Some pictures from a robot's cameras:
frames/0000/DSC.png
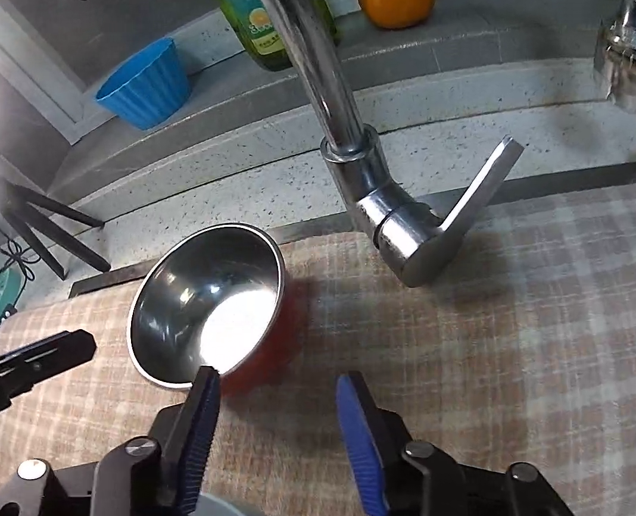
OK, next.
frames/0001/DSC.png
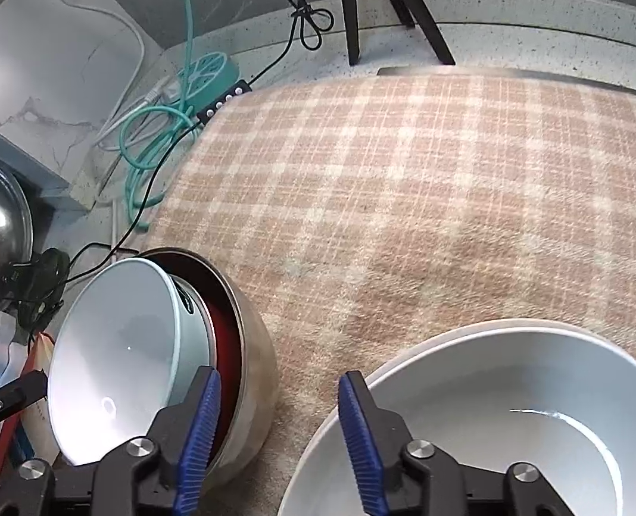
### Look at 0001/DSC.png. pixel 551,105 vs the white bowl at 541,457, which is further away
Probably pixel 551,105.

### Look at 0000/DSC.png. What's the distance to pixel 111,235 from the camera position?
437 mm or so.

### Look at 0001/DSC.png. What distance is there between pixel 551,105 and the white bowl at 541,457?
About 234 mm apart.

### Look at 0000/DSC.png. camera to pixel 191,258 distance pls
Approximately 235 mm.

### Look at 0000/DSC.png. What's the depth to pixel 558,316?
Its depth is about 179 mm.

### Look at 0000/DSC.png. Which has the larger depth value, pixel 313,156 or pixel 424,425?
The more distant is pixel 313,156.

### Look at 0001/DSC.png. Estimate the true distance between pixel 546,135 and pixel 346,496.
Around 249 mm, point to point.

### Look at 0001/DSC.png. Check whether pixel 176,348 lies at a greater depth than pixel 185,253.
No.

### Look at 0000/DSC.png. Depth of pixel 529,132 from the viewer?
Roughly 290 mm.

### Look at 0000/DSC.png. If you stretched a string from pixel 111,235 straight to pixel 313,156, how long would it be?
Straight line: 289 mm.

